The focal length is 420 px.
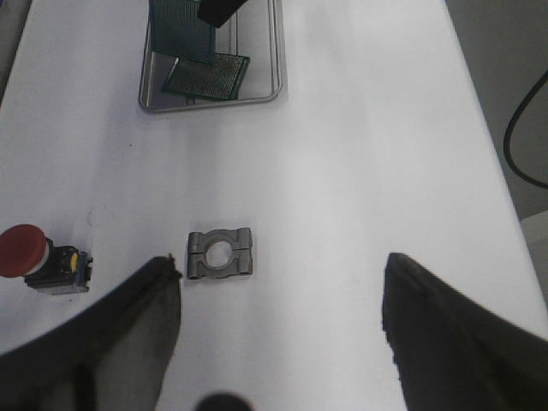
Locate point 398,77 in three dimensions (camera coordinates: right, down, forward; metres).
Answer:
(0.122, -0.107, 0.414)

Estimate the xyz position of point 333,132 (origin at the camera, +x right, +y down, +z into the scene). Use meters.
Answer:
(0.055, -0.051, 0.395)

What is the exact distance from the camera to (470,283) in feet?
1.05

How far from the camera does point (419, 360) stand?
92mm

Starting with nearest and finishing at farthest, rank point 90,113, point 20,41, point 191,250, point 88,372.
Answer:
point 88,372 → point 191,250 → point 90,113 → point 20,41

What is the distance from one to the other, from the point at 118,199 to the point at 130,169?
32 mm

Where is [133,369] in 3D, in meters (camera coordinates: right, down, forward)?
(-0.028, 0.037, 0.085)

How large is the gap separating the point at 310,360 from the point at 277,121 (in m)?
0.22

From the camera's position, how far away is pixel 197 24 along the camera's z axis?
1.398ft

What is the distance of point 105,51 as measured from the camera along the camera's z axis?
1.557 ft

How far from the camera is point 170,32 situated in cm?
44.1

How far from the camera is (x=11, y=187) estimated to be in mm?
408

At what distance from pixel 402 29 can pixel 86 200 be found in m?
0.36

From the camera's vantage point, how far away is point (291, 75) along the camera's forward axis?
430mm

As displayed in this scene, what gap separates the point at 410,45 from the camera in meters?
0.43

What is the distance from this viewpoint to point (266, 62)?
440mm

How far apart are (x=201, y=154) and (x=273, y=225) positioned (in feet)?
0.34

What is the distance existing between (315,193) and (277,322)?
113mm

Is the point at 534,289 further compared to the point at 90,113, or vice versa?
the point at 90,113

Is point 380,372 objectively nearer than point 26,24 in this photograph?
Yes

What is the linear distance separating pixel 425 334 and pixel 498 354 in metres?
0.02

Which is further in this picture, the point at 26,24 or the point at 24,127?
the point at 26,24

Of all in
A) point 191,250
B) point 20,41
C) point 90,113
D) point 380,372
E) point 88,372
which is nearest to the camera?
point 88,372
